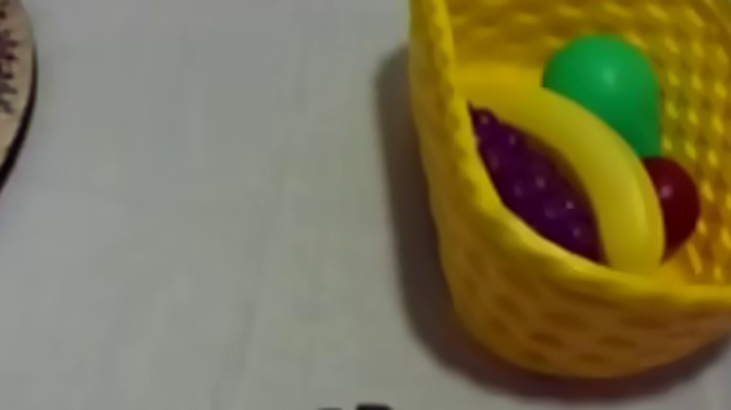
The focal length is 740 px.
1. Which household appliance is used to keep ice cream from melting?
A freezer
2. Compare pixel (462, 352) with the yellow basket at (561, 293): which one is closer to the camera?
The yellow basket at (561, 293)
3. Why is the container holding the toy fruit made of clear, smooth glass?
It isn't clear, smooth glass; it is an opaque yellow basket with a textured surface.
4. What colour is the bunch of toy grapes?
The toy grapes are purple.
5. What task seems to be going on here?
Putting toy fruit in or taking it out of a container
